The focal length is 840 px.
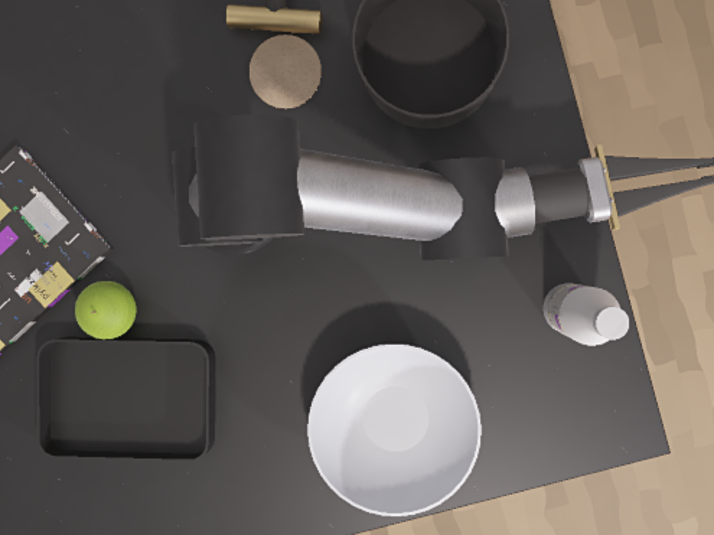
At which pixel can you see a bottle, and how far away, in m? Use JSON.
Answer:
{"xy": [584, 313], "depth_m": 0.822}

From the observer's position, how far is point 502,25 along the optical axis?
92.4cm

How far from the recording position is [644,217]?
1663 mm

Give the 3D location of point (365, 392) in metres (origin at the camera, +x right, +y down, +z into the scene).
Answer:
(0.011, 0.152, 1.010)

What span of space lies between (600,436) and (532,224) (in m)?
0.298

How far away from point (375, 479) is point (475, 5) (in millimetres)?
572

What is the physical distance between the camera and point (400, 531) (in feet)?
5.598

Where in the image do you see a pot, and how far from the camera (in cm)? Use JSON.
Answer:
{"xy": [432, 41], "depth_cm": 100.2}

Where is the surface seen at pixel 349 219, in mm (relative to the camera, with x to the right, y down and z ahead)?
(-6, -45, 791)

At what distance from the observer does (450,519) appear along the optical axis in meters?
1.698

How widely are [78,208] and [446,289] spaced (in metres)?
0.461

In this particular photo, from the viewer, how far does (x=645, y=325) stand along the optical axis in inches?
65.54

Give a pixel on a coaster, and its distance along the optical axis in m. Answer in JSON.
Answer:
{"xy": [284, 71], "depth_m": 1.016}

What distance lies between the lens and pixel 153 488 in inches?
40.86

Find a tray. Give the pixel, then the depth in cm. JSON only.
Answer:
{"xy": [126, 398], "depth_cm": 103.6}

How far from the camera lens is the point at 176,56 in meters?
1.029

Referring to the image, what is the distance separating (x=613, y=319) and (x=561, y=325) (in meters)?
0.115

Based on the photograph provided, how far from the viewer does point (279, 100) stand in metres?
1.017
